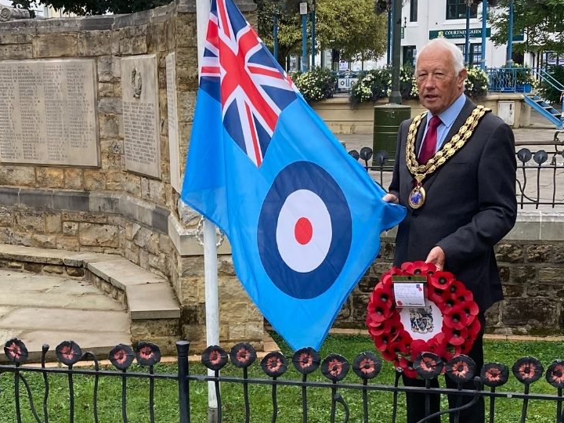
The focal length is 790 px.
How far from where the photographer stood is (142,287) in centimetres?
663

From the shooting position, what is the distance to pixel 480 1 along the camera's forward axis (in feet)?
74.5

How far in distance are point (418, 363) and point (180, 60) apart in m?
3.75

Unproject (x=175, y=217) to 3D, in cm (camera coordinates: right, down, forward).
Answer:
(-89, 5, 653)

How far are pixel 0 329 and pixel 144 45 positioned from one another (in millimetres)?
2811

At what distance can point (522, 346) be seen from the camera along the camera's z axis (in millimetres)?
6656

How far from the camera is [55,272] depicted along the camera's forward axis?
323 inches

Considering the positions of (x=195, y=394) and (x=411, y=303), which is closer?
(x=411, y=303)

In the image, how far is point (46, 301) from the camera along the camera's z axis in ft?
23.5

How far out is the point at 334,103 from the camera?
2150 cm

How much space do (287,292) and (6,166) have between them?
600cm

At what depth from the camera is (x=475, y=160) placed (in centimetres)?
330

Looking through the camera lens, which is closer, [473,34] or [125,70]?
[125,70]

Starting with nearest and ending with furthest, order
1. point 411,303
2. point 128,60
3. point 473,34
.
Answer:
point 411,303, point 128,60, point 473,34

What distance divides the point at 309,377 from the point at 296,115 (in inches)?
98.4

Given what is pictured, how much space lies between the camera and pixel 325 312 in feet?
11.7

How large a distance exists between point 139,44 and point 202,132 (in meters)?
3.54

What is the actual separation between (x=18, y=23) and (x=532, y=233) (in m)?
5.52

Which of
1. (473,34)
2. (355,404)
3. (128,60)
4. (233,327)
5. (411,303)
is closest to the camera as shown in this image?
(411,303)

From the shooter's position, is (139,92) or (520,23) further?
(520,23)

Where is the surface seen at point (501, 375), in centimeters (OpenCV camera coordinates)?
(77, 58, 286)

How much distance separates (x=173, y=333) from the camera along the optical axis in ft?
19.8

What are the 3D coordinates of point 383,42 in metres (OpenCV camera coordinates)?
(5.16, -8.66, 41.27)
